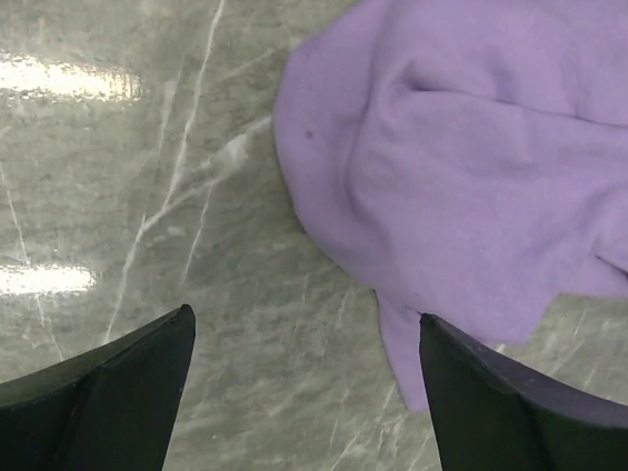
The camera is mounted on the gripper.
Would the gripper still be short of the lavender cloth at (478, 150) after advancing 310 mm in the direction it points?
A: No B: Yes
A

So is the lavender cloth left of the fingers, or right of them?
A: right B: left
A

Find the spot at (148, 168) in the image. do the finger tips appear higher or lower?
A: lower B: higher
A

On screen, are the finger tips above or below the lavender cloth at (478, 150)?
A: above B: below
B

